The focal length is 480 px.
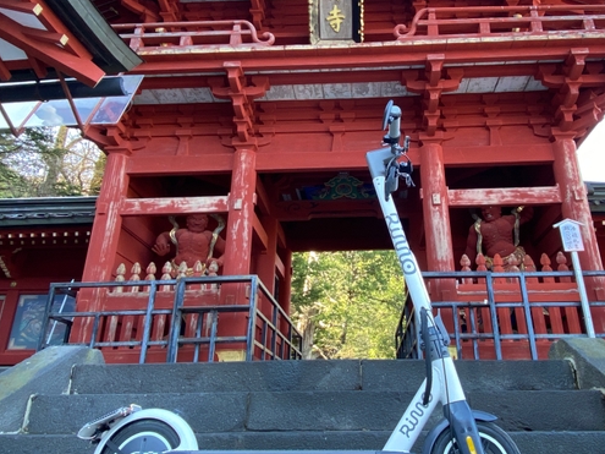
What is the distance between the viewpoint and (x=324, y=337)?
20.5 metres

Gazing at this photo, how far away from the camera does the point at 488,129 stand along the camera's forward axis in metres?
7.45

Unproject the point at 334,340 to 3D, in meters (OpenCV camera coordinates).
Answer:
(1.40, 4.87, 20.63)

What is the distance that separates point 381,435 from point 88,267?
5409 millimetres

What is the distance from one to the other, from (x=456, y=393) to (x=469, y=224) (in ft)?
24.4

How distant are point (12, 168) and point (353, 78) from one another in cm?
2082

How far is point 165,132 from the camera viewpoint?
26.8ft

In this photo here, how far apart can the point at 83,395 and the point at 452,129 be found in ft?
20.1

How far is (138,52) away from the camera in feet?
23.8

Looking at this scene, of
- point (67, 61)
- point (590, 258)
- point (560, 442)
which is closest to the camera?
point (560, 442)

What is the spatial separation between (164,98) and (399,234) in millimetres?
6091

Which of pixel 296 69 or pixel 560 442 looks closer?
pixel 560 442

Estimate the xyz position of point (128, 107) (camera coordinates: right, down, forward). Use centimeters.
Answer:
(-276, -193, 795)

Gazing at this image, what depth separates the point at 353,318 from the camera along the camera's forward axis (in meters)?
19.7

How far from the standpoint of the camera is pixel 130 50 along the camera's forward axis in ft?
16.1

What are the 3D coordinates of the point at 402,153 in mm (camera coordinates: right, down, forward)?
(673, -490, 3146)

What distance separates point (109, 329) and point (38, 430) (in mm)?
2400

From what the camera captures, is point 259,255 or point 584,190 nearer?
point 584,190

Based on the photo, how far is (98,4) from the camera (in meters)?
9.48

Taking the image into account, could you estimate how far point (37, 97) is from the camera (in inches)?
191

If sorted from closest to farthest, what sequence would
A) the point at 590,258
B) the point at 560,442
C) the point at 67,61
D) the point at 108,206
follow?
the point at 560,442 → the point at 67,61 → the point at 590,258 → the point at 108,206

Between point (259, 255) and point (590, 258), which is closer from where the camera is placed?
point (590, 258)

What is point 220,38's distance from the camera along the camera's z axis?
30.6 feet
